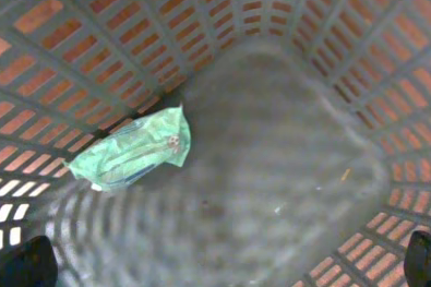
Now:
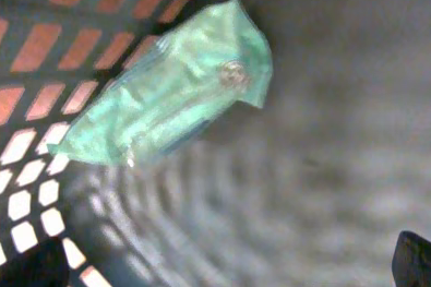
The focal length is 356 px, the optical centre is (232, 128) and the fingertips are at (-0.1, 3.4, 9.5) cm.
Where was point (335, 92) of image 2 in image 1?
[222, 164]
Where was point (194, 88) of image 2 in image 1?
[153, 144]
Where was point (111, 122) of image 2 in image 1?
[103, 156]
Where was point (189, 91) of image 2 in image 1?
[150, 145]
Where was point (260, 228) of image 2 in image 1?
[169, 246]
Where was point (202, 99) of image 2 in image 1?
[155, 151]
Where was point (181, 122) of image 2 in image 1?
[141, 162]
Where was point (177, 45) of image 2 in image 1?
[147, 123]
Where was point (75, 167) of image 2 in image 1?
[44, 196]
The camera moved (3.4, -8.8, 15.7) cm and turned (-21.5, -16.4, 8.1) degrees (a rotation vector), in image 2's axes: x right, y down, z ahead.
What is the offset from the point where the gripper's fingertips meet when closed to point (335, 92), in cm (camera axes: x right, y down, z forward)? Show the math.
Same point in image 1: (222, 164)
Lens distortion: small
Corrected for the turn = (222, 164) rotated by (21.5, 16.4, -8.1) degrees = (324, 19)
Shift in y = 19 − 92 = -73 px
Pixels from centre = 19 − 128 = -109 px
Depth = (focal length × move down − pixels from centre × move ahead) / shift = (356 × (-8.8) − (-109) × 15.7) / (-73) = (-3132.8 − (-1711.3)) / (-73) = -1421.5 / (-73) = 19.5 cm
Right of the camera = (x − centre x) × depth / focal length = (335 − 232) × 19.5 / 356 = 5.6 cm
Down from the camera = (y − centre y) × depth / focal length = (92 − 128) × 19.5 / 356 = -2.0 cm
Offset = (right, down, depth) − fingertips = (5.6, -2.0, 19.5) − (-0.1, 3.4, 9.5) = (5.7, -5.4, 10.0) cm
Would the fingertips close on that exact spot? no
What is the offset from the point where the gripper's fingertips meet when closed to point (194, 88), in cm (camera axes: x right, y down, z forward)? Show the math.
Same point in image 1: (153, 144)
Lens distortion: small
Corrected for the turn = (153, 144) rotated by (21.5, 16.4, -8.1) degrees = (249, 11)
Shift in y = 11 − 88 = -77 px
Pixels from centre = 11 − 128 = -117 px
Depth = (focal length × move down − pixels from centre × move ahead) / shift = (356 × (-8.8) − (-117) × 15.7) / (-77) = (-3132.8 − (-1836.9)) / (-77) = -1295.9 / (-77) = 16.8 cm
Right of the camera = (x − centre x) × depth / focal length = (194 − 232) × 16.8 / 356 = -1.8 cm
Down from the camera = (y − centre y) × depth / focal length = (88 − 128) × 16.8 / 356 = -1.9 cm
Offset = (right, down, depth) − fingertips = (-1.8, -1.9, 16.8) − (-0.1, 3.4, 9.5) = (-1.7, -5.3, 7.3) cm
Would the fingertips close on that exact spot? no
